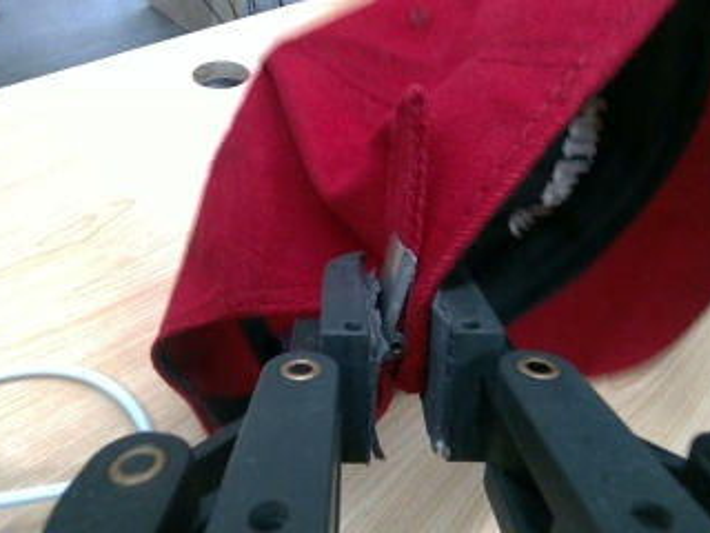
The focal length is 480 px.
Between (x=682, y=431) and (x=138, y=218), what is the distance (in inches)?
12.42

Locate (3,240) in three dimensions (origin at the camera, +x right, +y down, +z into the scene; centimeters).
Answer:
(-20.6, -1.5, 27.1)

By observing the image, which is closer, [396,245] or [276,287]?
[396,245]

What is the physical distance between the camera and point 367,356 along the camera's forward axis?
7.8 cm

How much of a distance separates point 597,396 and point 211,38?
19.14 inches

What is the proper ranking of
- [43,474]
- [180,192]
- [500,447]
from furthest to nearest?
[180,192]
[43,474]
[500,447]

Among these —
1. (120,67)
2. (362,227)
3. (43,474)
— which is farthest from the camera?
(120,67)

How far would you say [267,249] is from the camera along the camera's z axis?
127mm

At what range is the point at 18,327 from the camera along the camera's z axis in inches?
9.31

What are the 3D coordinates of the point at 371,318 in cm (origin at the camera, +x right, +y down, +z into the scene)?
(0.3, 1.0, 9.0)

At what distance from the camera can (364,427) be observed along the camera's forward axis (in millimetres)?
80

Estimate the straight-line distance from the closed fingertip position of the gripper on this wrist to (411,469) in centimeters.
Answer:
12.9

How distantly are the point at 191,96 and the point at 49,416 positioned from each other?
0.888 ft

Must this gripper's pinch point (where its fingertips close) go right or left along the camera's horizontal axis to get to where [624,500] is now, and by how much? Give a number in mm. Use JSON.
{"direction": "right", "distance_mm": 20}

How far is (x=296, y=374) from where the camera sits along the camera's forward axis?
7.1cm

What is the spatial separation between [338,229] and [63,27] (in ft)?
6.36

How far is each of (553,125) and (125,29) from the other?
190.5 cm

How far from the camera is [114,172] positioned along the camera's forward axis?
31.9cm

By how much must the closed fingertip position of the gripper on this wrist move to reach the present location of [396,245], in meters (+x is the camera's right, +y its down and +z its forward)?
(0.002, -0.011, -0.018)

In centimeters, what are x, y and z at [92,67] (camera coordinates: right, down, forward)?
(-22.7, -17.2, 40.3)

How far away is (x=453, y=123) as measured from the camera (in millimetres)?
96

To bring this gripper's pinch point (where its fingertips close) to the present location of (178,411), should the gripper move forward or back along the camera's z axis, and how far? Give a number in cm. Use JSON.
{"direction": "forward", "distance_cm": 10.4}

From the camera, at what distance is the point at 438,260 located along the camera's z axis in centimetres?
8.9

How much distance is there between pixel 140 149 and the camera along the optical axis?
0.34 m

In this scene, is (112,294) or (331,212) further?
(112,294)

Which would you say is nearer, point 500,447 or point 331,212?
point 500,447

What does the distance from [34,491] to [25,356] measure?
6.9 centimetres
